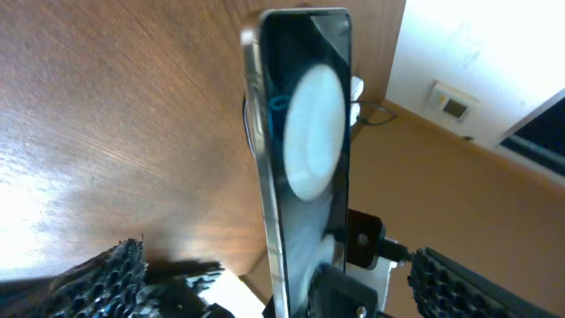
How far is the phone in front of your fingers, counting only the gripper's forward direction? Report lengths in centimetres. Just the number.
2.9

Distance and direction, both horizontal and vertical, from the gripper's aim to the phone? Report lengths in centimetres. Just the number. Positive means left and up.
-0.5, 6.6

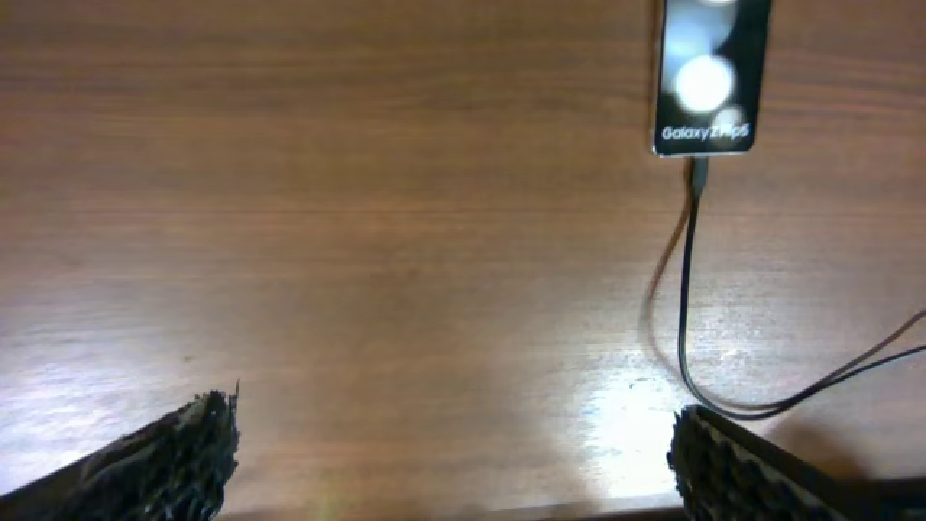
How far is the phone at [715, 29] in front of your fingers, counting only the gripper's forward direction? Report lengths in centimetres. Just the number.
25.1

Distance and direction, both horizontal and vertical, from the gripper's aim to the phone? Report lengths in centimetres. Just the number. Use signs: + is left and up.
-15.5, 7.4

